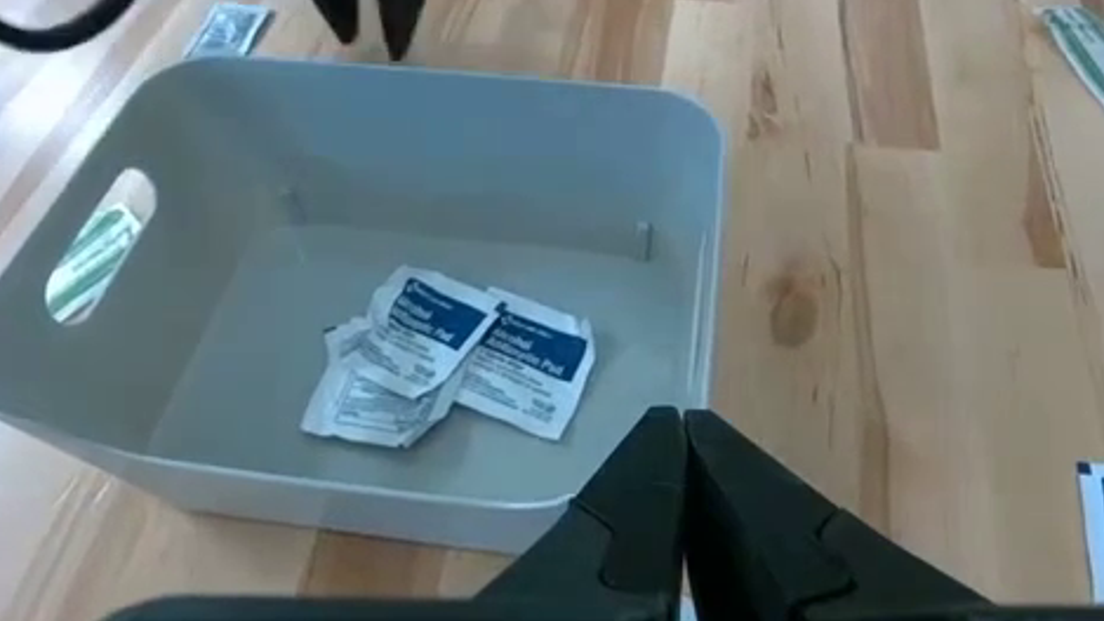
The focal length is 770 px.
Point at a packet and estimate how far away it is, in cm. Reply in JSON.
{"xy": [533, 358], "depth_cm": 27.8}
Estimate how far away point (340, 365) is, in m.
0.275
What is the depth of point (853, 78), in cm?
37.7
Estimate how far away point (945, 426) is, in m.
0.271
